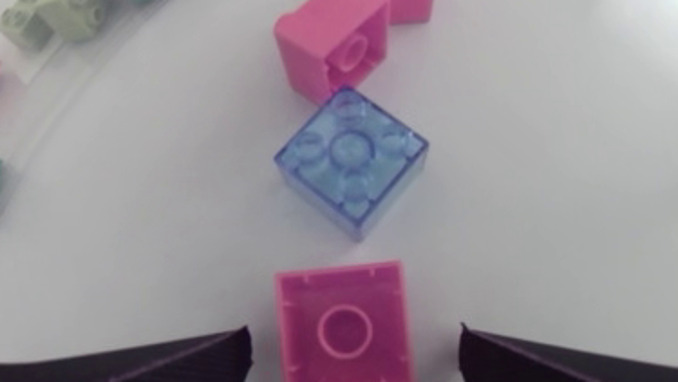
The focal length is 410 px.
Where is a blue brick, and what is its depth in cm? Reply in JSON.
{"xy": [353, 156], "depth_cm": 11.0}
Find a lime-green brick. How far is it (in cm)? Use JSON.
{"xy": [78, 20], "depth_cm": 13.8}
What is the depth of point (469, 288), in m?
0.12
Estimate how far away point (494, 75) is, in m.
0.14
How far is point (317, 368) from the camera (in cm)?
9.8
